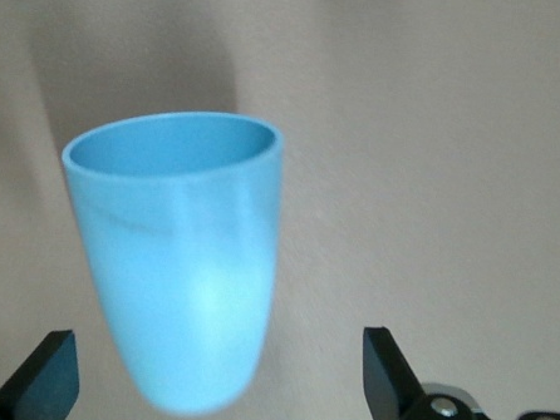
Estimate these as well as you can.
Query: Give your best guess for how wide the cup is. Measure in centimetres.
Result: 6.6 cm
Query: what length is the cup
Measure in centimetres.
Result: 11.3 cm
